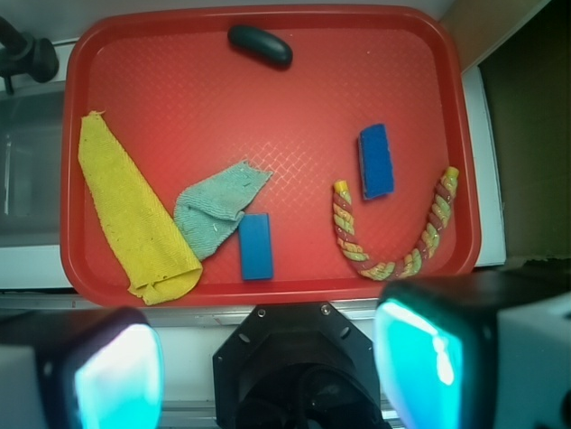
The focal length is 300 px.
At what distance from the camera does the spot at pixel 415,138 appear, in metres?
0.315 m from the camera.
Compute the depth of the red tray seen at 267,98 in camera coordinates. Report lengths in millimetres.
311 mm, roughly.
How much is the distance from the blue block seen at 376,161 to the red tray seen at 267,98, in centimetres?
About 12.9 cm, straight-line.
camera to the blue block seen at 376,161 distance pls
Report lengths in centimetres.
29.4 cm, roughly.
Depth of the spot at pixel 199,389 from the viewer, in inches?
Looks like 11.1 in.
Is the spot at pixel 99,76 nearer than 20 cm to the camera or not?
No
